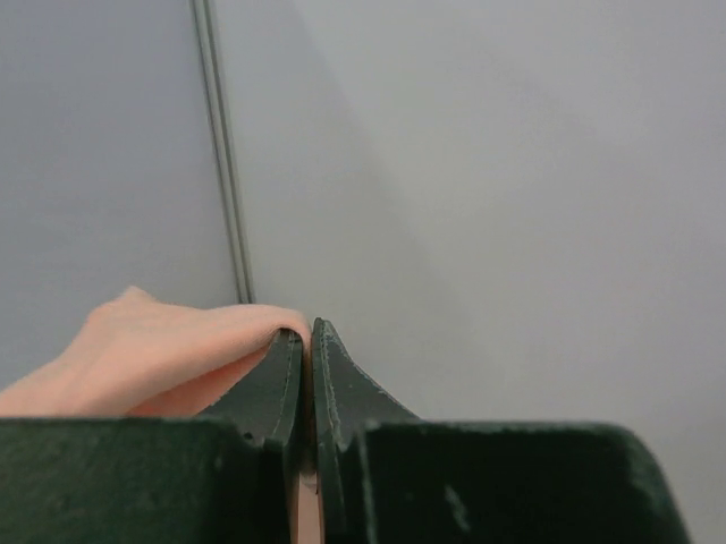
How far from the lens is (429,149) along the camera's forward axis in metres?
0.600

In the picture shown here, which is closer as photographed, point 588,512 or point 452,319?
point 588,512

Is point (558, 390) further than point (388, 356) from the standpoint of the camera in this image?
No

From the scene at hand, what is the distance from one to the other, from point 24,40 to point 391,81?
1.663ft

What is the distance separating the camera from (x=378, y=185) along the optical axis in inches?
26.58

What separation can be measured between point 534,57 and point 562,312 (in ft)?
0.868

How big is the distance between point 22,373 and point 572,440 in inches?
36.86

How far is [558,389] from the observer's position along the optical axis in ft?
1.940

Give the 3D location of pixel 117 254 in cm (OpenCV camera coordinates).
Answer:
(-43.1, -3.1, 81.9)

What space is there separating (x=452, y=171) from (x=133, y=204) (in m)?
0.549

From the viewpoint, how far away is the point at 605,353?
1.770 ft

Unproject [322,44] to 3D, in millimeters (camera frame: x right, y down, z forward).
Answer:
(-55, -306, 656)

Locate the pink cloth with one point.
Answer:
[165,363]

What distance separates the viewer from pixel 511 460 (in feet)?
0.109

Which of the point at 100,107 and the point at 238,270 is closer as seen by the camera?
the point at 100,107

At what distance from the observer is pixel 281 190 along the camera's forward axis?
2.718ft

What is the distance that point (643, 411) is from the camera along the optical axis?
53.3cm

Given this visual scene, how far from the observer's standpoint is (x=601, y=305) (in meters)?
0.525
